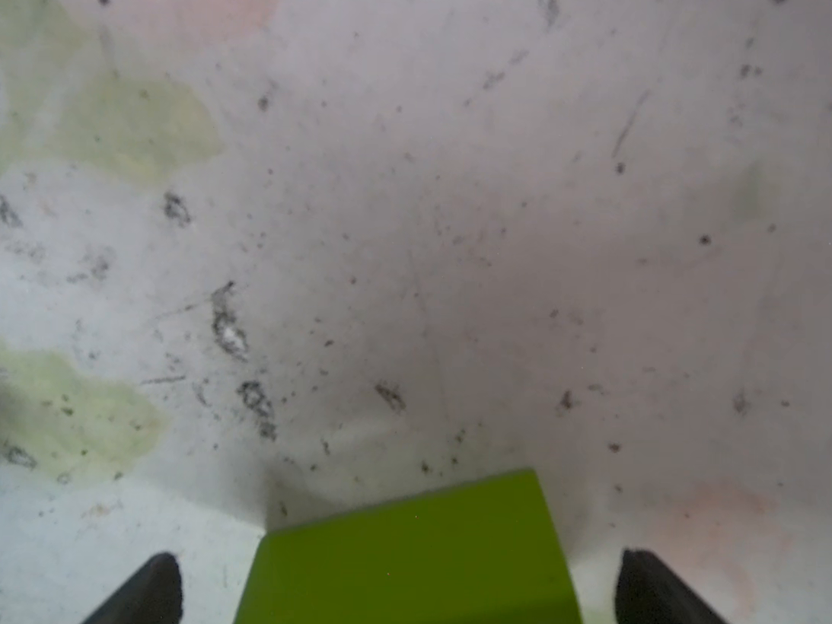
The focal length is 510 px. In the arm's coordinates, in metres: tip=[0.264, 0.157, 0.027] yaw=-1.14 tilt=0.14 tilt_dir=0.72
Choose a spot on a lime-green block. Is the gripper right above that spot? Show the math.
Lime-green block: at (408, 610)
Going straight down, the gripper lands at: (394, 585)
Gap right in the picture ~ 0.003 m
Gap up in the picture ~ 0.003 m
Picture right, in the arm's axes = (cos(yaw), sin(yaw)) = (cos(-1.14), sin(-1.14)) = (0.418, -0.909)
Picture up, in the arm's axes = (-sin(yaw), cos(yaw)) = (0.909, 0.418)
Move = gap right * picture right + gap up * picture up = 0.003 * (0.418, -0.909) + 0.003 * (0.909, 0.418) = (0.004, -0.001) m
New position = tip + move = (0.264, 0.157) + (0.004, -0.001) = (0.268, 0.156) m
Distance to move = sqrt(0.004**2 + (-0.001)**2) = 0.004 m
Lined up (within 0.02 m)? 0.004 < 0.02, so yes
